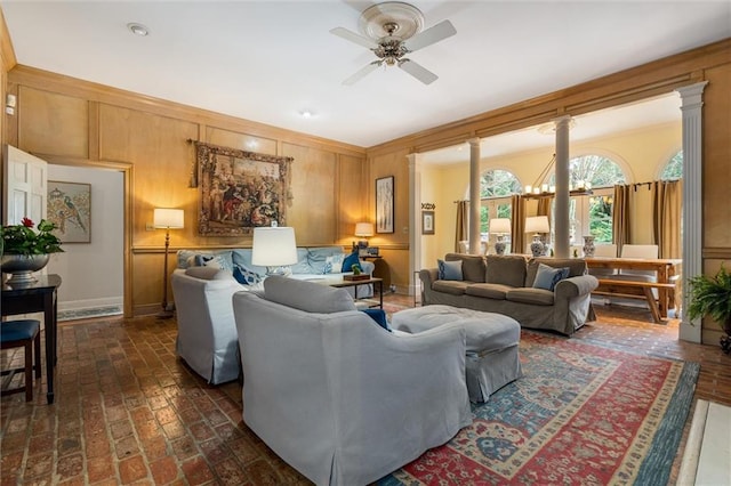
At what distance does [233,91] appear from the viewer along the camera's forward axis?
14.9ft

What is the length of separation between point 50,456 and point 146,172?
402 cm

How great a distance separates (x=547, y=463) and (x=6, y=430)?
298 cm

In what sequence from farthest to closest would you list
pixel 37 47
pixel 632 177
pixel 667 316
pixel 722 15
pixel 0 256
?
pixel 632 177 → pixel 667 316 → pixel 37 47 → pixel 722 15 → pixel 0 256

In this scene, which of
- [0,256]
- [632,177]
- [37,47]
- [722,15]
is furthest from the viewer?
[632,177]

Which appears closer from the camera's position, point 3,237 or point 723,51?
point 3,237

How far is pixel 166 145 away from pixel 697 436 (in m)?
6.19

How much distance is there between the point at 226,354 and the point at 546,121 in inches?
195

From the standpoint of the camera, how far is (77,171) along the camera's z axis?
17.2 ft

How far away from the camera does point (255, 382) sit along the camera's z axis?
187 cm

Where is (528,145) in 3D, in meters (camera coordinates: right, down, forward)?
(3.33, -2.00, 6.91)

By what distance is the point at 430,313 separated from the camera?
9.47 feet

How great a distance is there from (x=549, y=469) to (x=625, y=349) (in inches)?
95.9

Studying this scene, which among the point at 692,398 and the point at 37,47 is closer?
the point at 692,398

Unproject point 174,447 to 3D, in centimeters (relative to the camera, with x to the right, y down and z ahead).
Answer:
(-103, 110, 181)

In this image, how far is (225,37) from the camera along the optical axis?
3252 mm

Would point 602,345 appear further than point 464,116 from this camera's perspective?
No

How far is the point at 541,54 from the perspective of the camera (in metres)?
3.57

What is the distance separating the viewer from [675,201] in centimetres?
543

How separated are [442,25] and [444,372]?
8.45 feet

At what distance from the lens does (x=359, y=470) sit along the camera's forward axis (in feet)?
4.75

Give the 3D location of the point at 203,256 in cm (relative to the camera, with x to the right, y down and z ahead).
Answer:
(-224, 18, 468)

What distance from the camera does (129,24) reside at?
3.10 m
